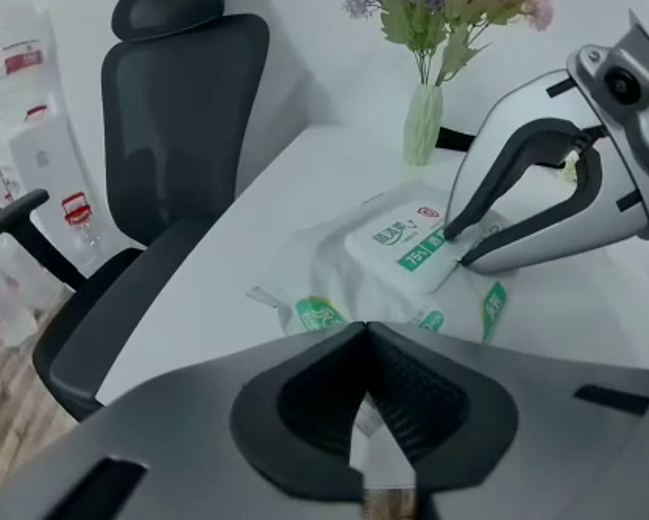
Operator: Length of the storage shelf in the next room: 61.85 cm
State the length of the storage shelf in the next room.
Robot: 61.85 cm
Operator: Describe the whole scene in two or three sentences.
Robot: A white table holds a white and green package of wipes and a pale green vase of flowers. A robot gripper with black fingers reaches in from the right towards the package, while another gripper fills the bottom of the view. A black office chair stands to the left, with clear plastic packaging behind it.
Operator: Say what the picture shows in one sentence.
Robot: A robot gripper reaches towards a white and green package on a white table, with a vase of flowers and a black office chair nearby.
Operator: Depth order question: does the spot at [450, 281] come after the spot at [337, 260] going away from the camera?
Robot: no
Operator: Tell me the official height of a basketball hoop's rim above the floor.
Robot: A regulation basketball rim is 10 feet, or about 3.05 metres, above the floor.
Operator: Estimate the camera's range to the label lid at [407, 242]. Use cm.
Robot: 14.7
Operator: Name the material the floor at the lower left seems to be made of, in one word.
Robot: Wood
